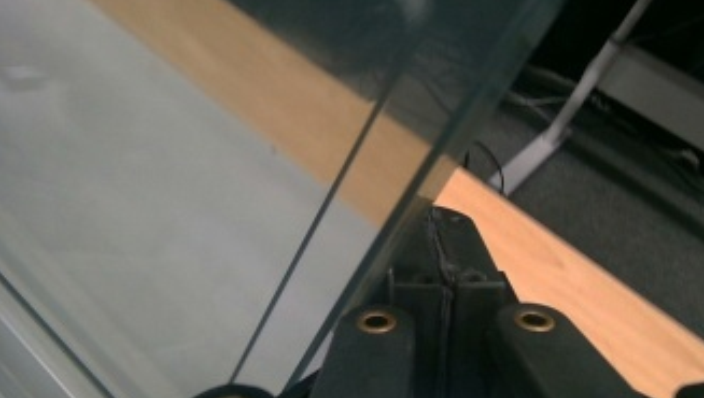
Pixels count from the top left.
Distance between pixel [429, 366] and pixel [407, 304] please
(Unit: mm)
11 millimetres.

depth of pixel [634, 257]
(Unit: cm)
124.5 centimetres.

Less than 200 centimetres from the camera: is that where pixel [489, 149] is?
Yes.

